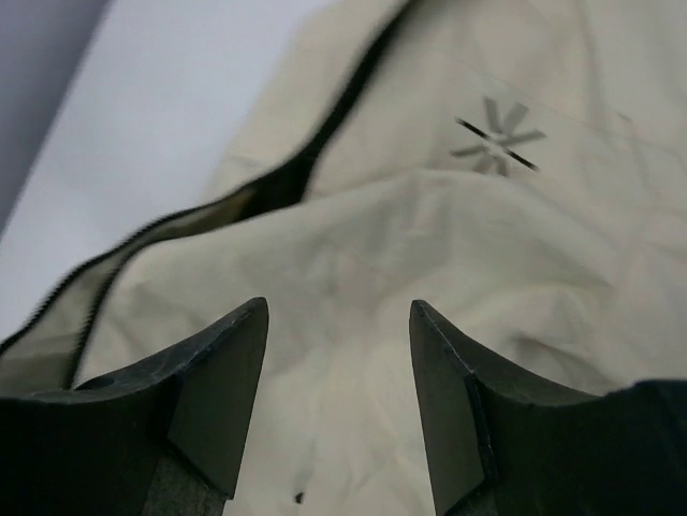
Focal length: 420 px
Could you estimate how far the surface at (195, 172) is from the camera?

I'd say 44 centimetres.

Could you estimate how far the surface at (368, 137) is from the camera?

I'd say 29 centimetres.

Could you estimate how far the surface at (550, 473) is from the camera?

I'd say 5 centimetres.

